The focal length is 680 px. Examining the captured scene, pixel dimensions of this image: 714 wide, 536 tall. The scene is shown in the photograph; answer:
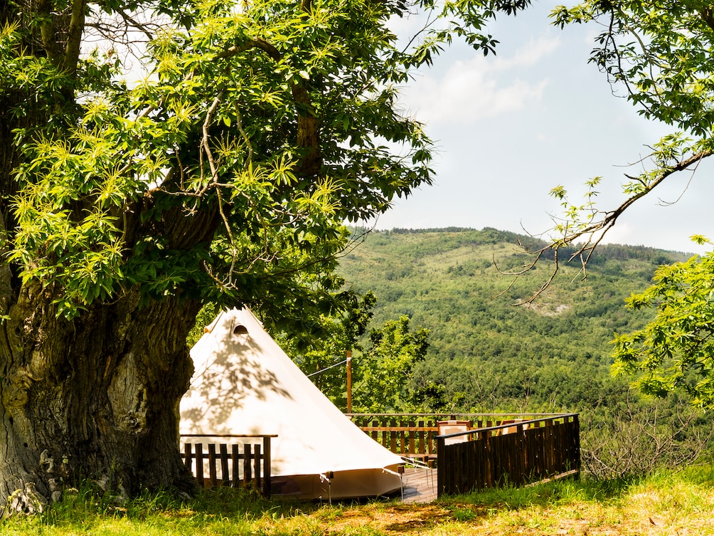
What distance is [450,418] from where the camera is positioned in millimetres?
16563

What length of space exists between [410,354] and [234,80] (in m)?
23.0

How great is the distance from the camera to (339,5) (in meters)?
7.28

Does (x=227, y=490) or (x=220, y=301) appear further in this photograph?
(x=227, y=490)

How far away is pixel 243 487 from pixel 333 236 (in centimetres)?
469

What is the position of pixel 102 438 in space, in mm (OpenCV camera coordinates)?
(-3276, 2185, 8832)

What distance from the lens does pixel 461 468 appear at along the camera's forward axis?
9.91m

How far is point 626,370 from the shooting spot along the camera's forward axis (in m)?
15.5

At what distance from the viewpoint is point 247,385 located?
10.8 m

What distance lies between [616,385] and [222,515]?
42867 mm

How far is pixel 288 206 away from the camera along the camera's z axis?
22.8 feet

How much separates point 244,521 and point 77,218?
4.15 meters

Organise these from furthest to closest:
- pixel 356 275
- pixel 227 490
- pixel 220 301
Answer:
pixel 356 275, pixel 227 490, pixel 220 301

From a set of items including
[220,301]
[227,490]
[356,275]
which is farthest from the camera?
[356,275]

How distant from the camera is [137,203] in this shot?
8.32 m

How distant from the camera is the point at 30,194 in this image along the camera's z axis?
6.81m

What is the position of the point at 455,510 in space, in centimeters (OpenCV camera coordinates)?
(120, 294, 827)

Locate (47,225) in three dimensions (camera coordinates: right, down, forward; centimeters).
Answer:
(-285, -39, 635)

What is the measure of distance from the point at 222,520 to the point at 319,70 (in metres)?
5.10

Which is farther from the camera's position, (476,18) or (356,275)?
(356,275)

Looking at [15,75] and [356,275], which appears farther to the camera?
[356,275]

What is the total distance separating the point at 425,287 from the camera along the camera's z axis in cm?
7597

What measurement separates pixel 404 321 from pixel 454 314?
40.6 metres
